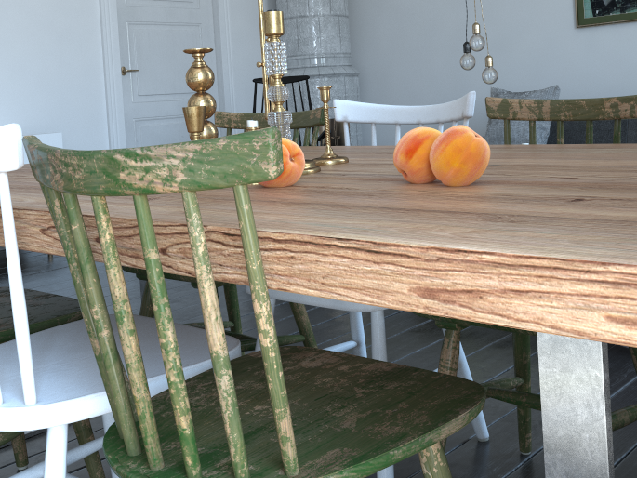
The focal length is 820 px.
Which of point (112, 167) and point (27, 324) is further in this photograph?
point (27, 324)

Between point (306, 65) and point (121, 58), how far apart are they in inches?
57.3

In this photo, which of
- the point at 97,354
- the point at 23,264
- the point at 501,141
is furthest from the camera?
the point at 501,141

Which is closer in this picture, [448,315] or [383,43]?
[448,315]

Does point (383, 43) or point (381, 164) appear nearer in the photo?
point (381, 164)

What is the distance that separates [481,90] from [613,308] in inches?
225

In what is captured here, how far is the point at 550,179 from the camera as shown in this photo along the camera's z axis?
116cm

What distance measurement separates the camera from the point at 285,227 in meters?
0.87

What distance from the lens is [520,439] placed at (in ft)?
6.36

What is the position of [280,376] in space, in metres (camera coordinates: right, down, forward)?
(-0.04, 0.14, 0.90)

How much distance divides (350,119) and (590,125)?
68cm

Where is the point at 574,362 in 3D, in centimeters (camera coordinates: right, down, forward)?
(29, 14, 93)

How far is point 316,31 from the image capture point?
6495mm

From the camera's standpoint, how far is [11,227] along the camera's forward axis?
1156 millimetres

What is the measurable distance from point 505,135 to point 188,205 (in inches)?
45.7

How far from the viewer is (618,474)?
182cm

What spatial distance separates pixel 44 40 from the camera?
550 centimetres

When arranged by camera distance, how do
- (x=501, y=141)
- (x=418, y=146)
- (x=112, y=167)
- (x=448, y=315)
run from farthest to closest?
(x=501, y=141) > (x=418, y=146) > (x=112, y=167) > (x=448, y=315)

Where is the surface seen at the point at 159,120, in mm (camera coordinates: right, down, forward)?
(-1208, -903, 6270)

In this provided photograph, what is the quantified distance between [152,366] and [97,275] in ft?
1.36

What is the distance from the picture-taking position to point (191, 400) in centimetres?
120

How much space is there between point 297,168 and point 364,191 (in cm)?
16

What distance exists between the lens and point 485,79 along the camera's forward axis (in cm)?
365
